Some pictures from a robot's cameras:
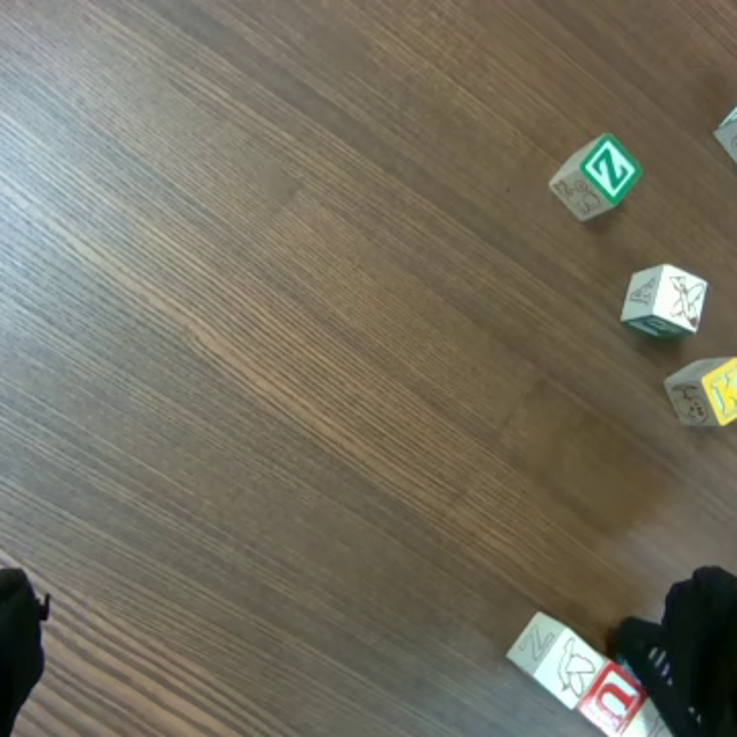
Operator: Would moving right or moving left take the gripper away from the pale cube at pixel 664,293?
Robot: left
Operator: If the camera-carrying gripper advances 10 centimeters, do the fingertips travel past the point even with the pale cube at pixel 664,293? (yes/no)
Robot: no
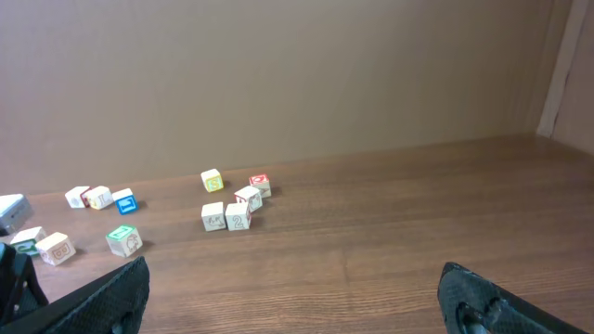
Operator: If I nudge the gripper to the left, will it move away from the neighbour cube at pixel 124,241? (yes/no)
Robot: no
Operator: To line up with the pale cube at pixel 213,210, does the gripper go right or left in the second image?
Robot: left
